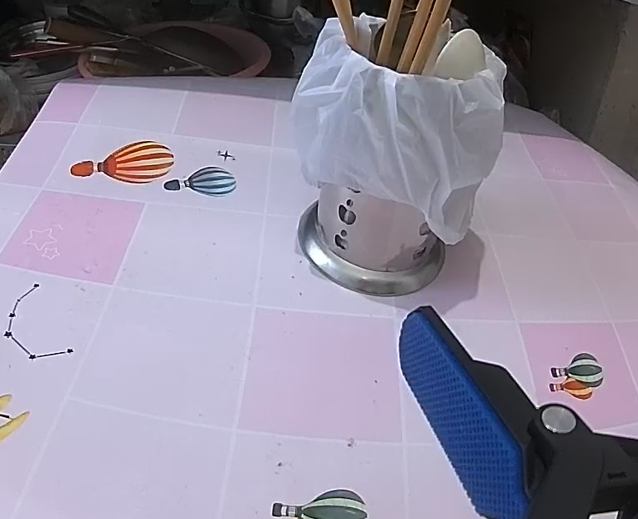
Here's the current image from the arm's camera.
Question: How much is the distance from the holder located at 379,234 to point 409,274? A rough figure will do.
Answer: 48 mm

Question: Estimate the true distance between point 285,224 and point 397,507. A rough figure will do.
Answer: 240 mm

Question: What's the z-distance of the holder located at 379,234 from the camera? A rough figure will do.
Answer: 351 mm

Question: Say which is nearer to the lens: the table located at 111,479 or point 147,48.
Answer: the table located at 111,479

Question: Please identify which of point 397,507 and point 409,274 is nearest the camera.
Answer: point 397,507

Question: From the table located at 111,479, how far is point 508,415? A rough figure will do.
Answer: 232 mm

